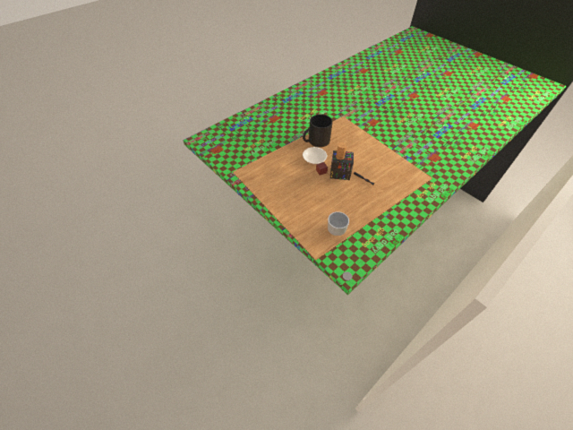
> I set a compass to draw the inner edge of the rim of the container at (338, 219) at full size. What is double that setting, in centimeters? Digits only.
6
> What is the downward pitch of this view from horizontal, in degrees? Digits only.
52
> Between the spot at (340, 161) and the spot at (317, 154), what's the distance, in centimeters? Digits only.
15
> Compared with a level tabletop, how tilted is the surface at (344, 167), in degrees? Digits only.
90
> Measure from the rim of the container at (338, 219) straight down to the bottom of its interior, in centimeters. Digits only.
3
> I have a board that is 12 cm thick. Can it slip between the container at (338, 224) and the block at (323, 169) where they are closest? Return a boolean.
true
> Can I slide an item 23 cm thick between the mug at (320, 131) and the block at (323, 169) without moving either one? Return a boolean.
false
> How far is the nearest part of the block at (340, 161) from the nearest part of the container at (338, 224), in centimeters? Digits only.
17
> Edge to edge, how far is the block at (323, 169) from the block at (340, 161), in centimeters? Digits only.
1
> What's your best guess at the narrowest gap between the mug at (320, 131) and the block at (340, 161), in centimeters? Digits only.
11
